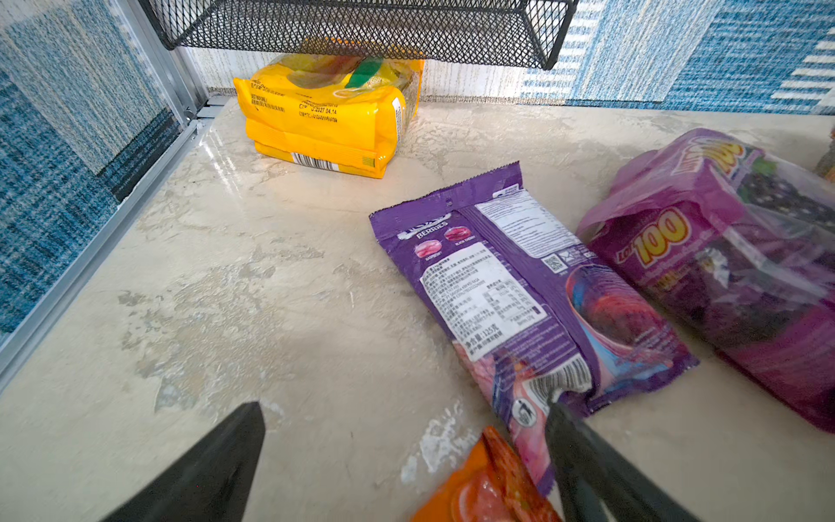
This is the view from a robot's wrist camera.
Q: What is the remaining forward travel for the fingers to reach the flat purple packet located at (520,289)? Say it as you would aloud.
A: eight centimetres
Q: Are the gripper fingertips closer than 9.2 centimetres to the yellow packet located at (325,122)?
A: no
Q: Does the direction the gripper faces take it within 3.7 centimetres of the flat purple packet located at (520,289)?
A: no
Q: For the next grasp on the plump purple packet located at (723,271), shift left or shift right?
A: right
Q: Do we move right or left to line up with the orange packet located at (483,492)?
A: right
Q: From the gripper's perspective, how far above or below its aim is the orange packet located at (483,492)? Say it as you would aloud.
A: five centimetres down
